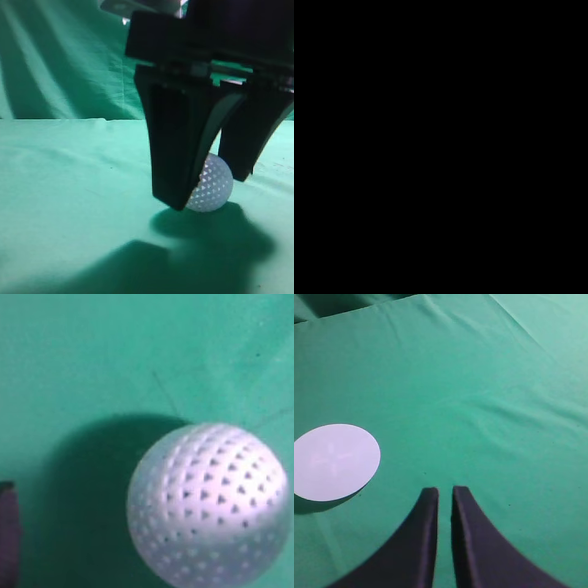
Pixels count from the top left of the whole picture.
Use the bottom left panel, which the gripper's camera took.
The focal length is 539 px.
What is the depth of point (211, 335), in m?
0.152
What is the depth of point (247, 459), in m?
0.123
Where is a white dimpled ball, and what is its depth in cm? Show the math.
Location: (210, 507)
Edges: (127, 507), (290, 507)
Size in pixels = 290 - 127 = 163 px
True size ≈ 3.8 cm
Depth = focal length · true size / size in pixels = 539 · 3.8 / 163 = 12.6 cm
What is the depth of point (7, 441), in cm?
15.9
